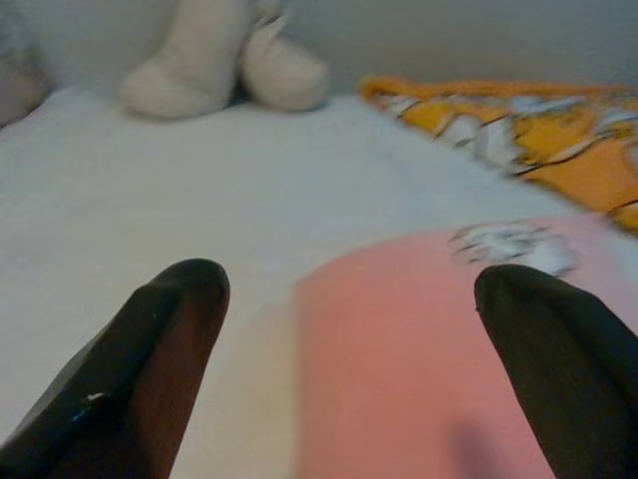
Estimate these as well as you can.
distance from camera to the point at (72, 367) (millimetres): 62
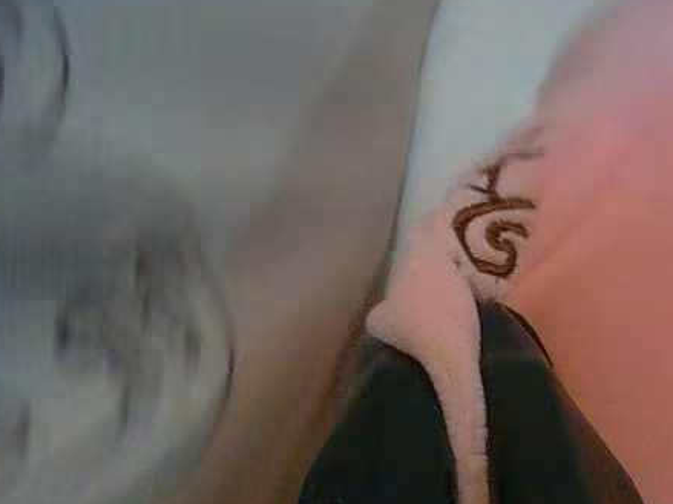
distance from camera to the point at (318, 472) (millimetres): 64
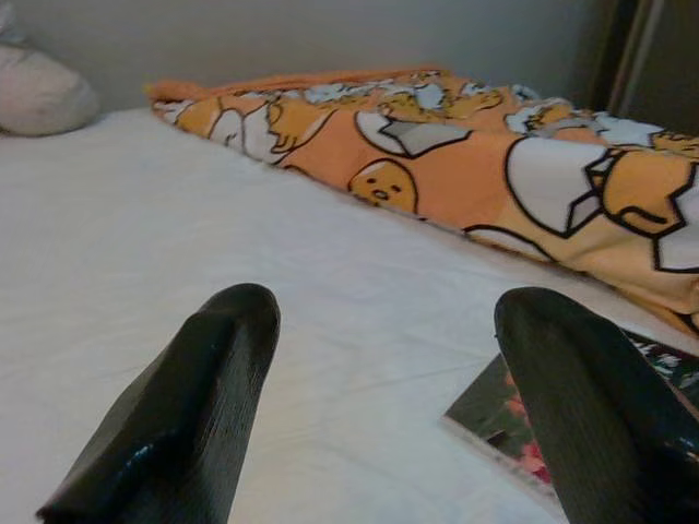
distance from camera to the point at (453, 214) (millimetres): 488
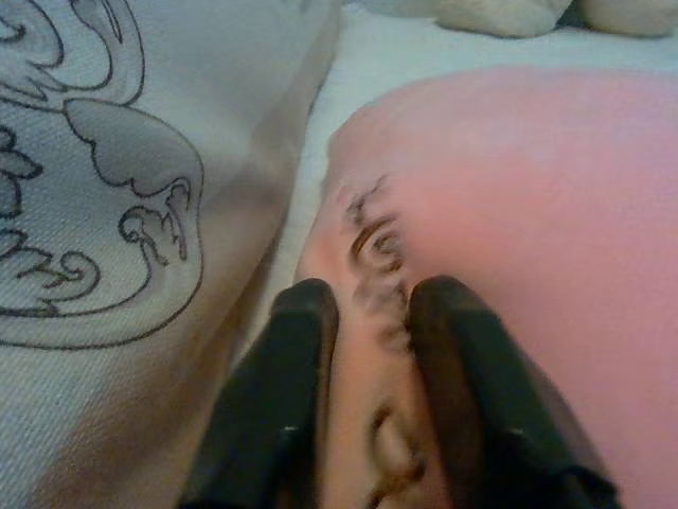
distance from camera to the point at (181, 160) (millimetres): 175
